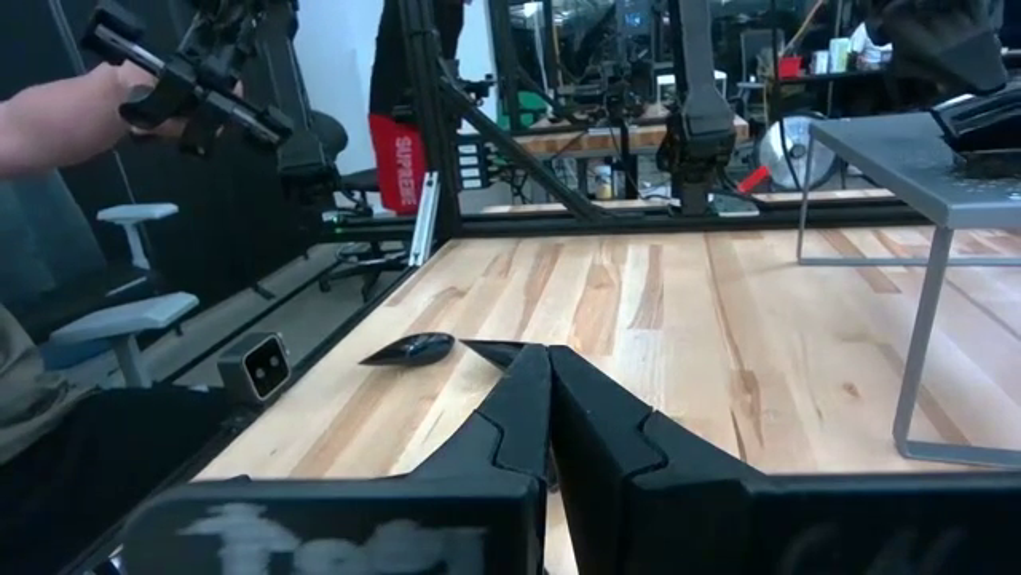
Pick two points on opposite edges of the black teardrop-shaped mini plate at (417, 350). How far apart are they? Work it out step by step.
Actual span ≈ 7.9 cm
Opposite edges: (365, 357), (452, 345)
Span in the image = √((452 − 365)² + (357 − 345)²) = 88 px
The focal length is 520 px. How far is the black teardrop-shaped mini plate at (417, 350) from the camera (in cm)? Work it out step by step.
Depth = focal length × actual span ÷ span in the image = 520 × 7.9 ÷ 88 = 46.7 cm
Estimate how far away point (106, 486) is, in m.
0.38
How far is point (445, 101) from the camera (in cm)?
76.5
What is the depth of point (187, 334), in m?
2.47
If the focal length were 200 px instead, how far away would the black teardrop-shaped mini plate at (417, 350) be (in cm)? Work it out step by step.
Depth = focal length × actual span ÷ span in the image = 200 × 7.9 ÷ 88 = 18.0 cm
